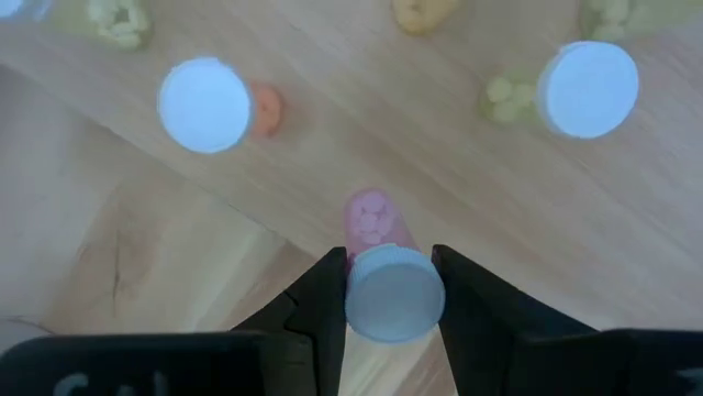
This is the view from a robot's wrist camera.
Q1. Can you tell me whether the pink bottle seen at 378,274 or the spot at 119,110 is closer to the camera?
A1. That's the pink bottle seen at 378,274.

Q2. How far would I have to move to get from the pink bottle seen at 378,274 to the spot at 119,110 in a straight line?
A2. Roughly 0.148 m in a straight line.

Q3. Estimate, in the real 3D scene, the distance from the spot at 477,64 to the spot at 377,151.
A3. Around 0.058 m, point to point.

Q4. Report the depth value at the spot at 631,279.
A4. Approximately 0.179 m.

Q5. how far away is the spot at 540,37 from the spot at 631,279
A5. About 0.129 m apart.

Q6. Judging from the image, how far is the spot at 196,372 from the spot at 679,228?
A6. approx 0.222 m

Q7. What depth does the camera see the spot at 196,372 at?
A7. Looks like 0.036 m.

